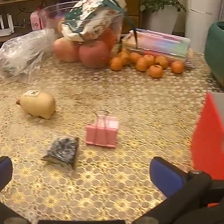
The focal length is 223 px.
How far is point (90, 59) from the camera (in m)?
0.54
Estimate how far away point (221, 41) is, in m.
0.41
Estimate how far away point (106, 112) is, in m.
0.43
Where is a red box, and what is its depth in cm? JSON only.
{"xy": [209, 142], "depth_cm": 25.9}
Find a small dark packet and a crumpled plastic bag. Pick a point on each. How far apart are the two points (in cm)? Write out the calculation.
Small dark packet: at (62, 152), depth ~ 32.8 cm
Crumpled plastic bag: at (23, 57), depth ~ 52.3 cm
Gap in the image plane ~ 22.3 cm
Depth gap = 52.3 - 32.8 = 19.5 cm
Total distance = sqrt(gap in the image plane**2 + depth gap**2) = sqrt(22.3**2 + 19.5**2) = 29.6 cm
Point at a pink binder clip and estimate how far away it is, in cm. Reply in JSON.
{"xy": [102, 131], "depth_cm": 35.0}
